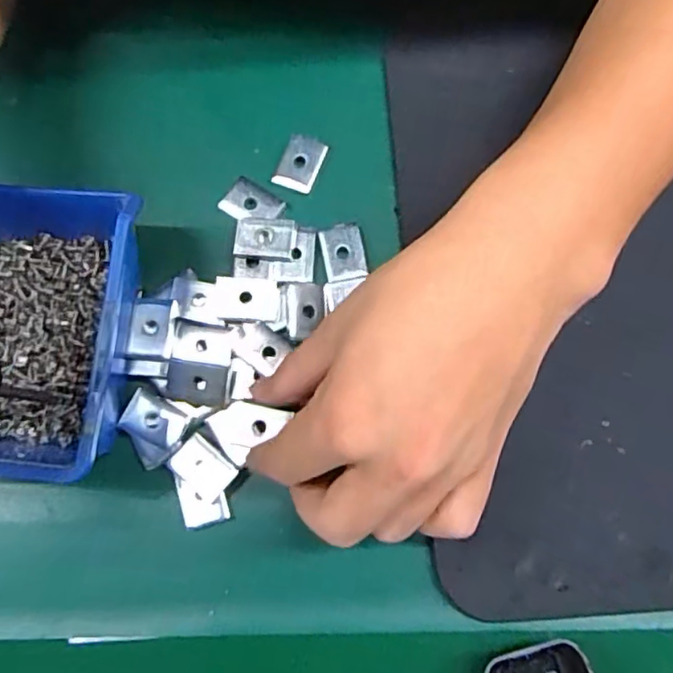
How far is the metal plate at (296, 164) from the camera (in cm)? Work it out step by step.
Edge pixels: (312, 138), (289, 189)
Physical size: about 2.8 cm
Apparent size = sqrt((312 - 289)^2 + (189 - 138)^2) = 56 px
Focal length: about 630 px
Distance from the camera = focal length * physical size / apparent size = 630 * 2.8 / 56 = 31.5 cm
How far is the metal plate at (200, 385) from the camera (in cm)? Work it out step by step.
Edge pixels: (166, 379), (226, 388)
Physical size: about 2.7 cm
Apparent size = sqrt((226 - 166)^2 + (388 - 379)^2) = 61 px
Distance from the camera = focal length * physical size / apparent size = 630 * 2.7 / 61 = 27.9 cm
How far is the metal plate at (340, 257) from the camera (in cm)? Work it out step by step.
Edge pixels: (337, 224), (349, 280)
Physical size: about 2.8 cm
Apparent size = sqrt((349 - 337)^2 + (280 - 224)^2) = 57 px
Distance from the camera = focal length * physical size / apparent size = 630 * 2.8 / 57 = 30.9 cm
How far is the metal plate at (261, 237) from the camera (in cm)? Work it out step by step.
Edge pixels: (234, 236), (295, 241)
Physical size: about 2.9 cm
Apparent size = sqrt((295 - 234)^2 + (241 - 236)^2) = 61 px
Distance from the camera = focal length * physical size / apparent size = 630 * 2.9 / 61 = 30.0 cm
